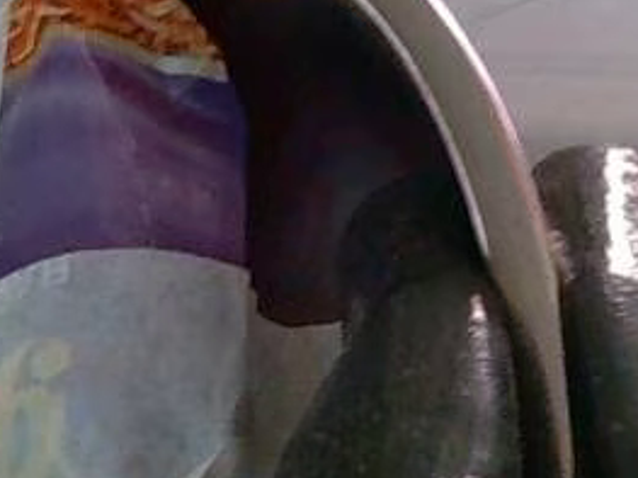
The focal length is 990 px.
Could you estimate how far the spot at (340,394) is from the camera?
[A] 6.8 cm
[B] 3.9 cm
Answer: [A] 6.8 cm
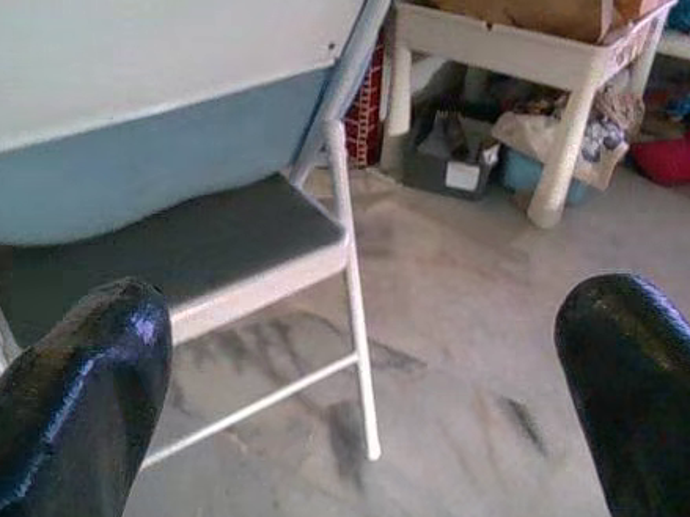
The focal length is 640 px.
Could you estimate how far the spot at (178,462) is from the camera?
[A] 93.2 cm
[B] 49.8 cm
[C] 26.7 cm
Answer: [A] 93.2 cm
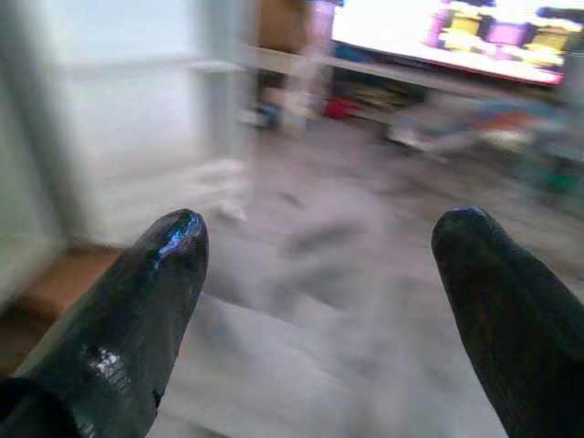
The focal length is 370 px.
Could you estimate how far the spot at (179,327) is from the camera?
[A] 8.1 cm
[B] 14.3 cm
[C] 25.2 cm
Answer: [A] 8.1 cm
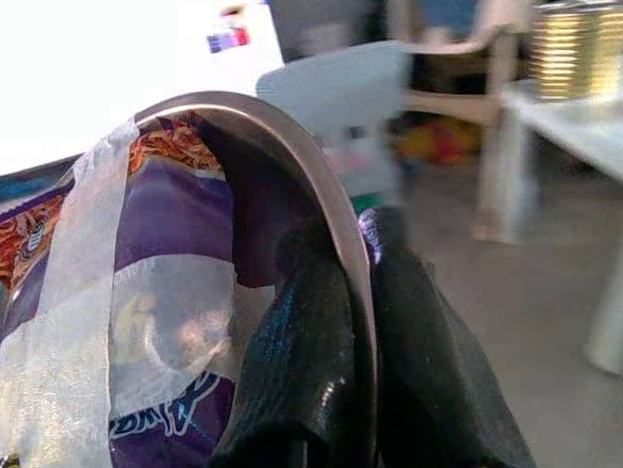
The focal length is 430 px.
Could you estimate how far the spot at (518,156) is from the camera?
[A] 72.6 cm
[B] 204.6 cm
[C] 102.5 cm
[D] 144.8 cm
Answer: [C] 102.5 cm
